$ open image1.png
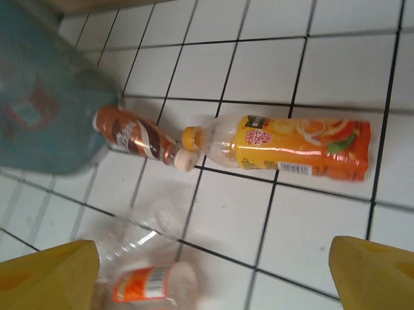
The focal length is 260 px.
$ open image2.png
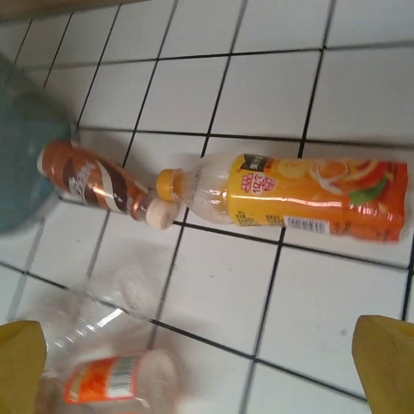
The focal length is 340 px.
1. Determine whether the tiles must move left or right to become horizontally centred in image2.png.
Left
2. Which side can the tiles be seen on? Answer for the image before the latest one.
Right
